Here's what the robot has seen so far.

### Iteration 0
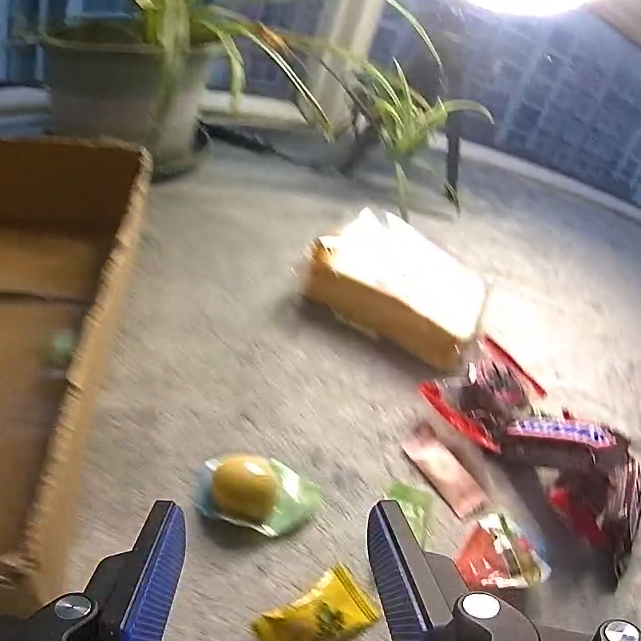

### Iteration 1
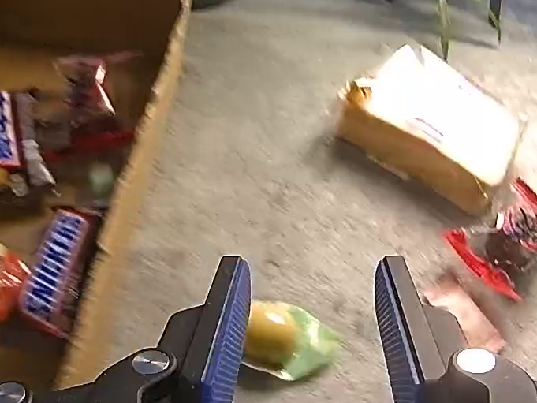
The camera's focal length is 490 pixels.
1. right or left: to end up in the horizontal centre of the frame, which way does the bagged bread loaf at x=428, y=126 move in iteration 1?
Left.
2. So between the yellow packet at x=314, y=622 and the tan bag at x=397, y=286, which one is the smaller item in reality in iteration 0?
The yellow packet.
